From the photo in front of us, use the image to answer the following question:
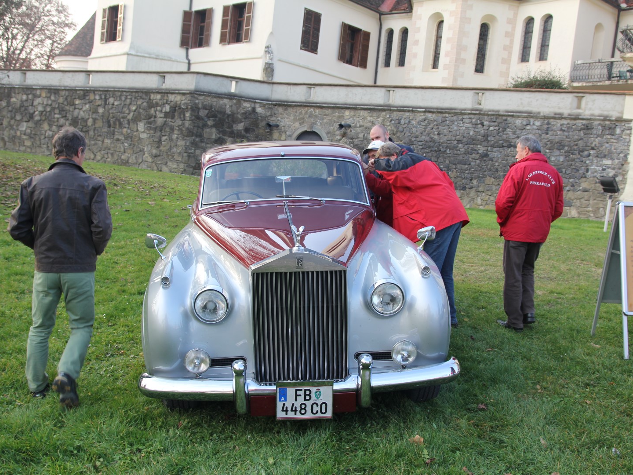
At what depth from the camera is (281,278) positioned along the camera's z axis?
326 centimetres

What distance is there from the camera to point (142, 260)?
728cm

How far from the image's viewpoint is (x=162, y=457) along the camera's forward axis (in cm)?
298

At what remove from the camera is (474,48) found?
2652 cm

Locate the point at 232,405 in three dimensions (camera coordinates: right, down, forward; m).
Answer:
(-0.59, 1.18, 3.71)

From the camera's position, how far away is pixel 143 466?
2.90 m

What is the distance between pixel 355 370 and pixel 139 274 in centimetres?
416

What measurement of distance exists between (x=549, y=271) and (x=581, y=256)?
6.34 ft

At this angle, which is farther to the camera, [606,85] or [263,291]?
[606,85]

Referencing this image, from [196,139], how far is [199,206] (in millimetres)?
17471

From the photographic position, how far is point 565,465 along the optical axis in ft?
10.0

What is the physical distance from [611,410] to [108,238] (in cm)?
365

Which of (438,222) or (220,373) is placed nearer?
(220,373)

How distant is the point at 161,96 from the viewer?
856 inches

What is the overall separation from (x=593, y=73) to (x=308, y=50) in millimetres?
13438

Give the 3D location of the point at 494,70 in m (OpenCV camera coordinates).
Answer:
(8.96, -8.44, 27.09)

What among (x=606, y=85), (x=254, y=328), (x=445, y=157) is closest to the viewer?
(x=254, y=328)

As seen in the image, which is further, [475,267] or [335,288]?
[475,267]

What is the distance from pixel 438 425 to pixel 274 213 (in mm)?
1905

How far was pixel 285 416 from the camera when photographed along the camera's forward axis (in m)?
3.12

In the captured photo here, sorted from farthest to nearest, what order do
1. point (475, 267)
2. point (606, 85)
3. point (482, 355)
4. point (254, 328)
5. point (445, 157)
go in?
point (606, 85), point (445, 157), point (475, 267), point (482, 355), point (254, 328)

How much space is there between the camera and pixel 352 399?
3.20 meters

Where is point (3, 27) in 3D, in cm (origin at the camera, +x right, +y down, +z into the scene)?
(-838, -563, 1406)
